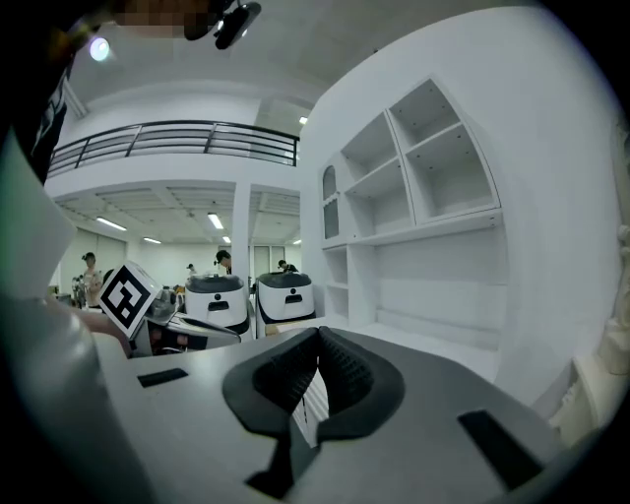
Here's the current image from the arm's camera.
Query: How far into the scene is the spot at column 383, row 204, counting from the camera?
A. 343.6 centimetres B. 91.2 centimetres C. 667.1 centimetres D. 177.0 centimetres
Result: B
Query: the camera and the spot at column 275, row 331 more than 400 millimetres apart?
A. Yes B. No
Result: A
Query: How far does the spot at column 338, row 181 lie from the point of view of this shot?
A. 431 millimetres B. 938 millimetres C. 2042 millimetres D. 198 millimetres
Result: B
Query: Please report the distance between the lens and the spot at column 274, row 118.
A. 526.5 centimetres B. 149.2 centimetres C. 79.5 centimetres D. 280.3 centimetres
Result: D
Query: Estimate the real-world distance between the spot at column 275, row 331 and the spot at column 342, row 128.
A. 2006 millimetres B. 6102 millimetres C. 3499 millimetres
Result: A
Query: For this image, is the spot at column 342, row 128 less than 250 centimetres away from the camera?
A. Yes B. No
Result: A
